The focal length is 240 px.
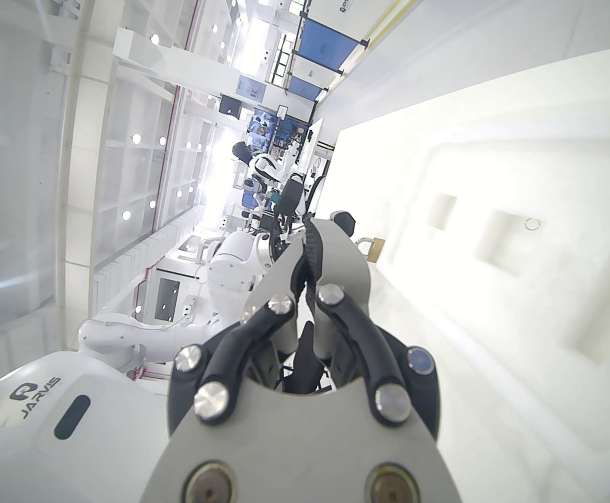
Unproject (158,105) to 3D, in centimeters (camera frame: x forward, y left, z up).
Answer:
(416.6, 269.3, 270.0)

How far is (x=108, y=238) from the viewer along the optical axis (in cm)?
402.9

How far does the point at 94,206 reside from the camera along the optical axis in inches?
121.65

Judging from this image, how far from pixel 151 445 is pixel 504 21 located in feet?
7.04

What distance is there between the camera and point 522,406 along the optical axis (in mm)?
158

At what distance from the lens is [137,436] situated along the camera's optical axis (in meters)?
0.36

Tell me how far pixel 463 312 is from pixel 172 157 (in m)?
5.97

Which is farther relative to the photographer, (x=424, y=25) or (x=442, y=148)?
(x=424, y=25)

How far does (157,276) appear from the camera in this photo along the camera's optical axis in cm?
544.0

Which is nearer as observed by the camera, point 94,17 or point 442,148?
point 442,148

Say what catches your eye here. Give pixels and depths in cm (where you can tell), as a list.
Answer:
- small metal ring (532,224)
- lock (374,245): 41.6 cm

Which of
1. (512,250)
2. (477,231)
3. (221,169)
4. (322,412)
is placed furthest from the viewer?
(221,169)

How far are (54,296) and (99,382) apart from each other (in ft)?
14.39

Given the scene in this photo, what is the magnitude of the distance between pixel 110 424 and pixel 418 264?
0.52 meters

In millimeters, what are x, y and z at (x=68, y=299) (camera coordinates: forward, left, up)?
(3353, 3465, -707)

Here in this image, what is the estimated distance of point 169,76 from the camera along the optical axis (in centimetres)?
319.3

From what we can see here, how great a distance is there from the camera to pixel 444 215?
27.5 centimetres

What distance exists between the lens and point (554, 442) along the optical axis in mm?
133
